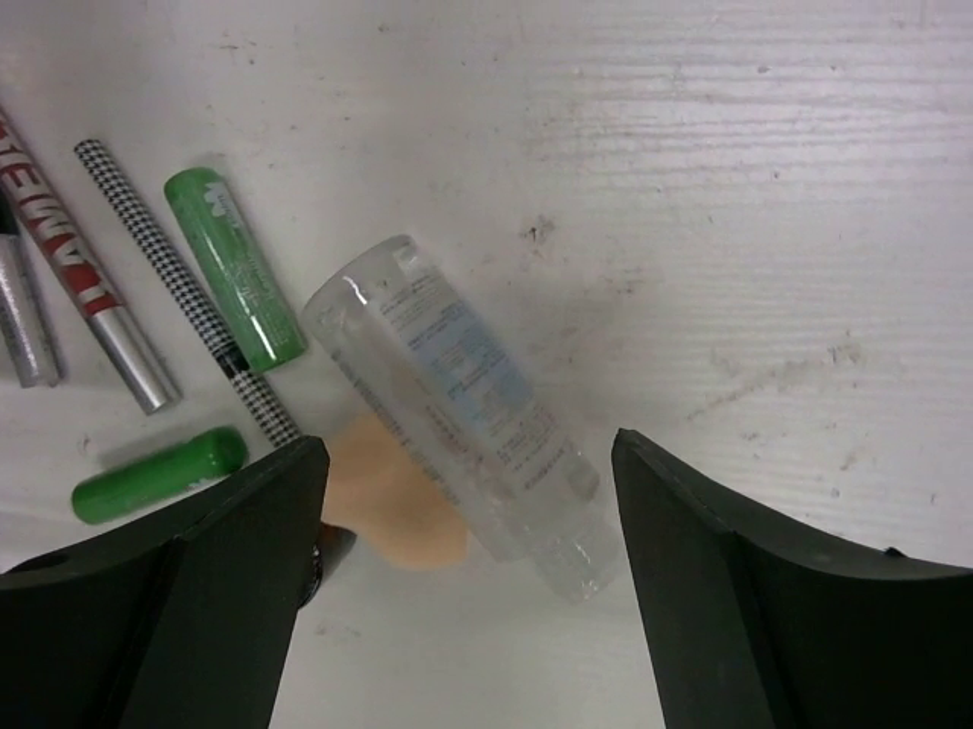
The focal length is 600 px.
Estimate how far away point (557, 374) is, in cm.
19.2
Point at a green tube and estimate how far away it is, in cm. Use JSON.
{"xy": [215, 454], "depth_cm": 20.8}
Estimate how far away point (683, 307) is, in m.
0.181
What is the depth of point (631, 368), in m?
0.187
